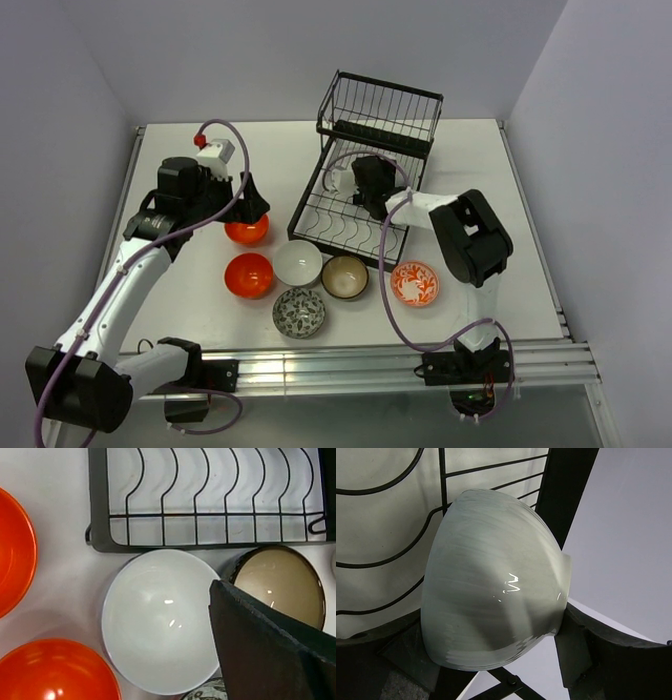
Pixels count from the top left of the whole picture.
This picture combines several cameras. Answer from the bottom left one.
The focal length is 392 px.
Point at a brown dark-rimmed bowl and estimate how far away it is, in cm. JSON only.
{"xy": [281, 586], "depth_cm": 40.4}
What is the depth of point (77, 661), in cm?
31.7
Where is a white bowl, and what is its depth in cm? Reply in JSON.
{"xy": [161, 619], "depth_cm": 38.3}
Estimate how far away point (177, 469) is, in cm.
39.0
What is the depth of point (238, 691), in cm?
11.4
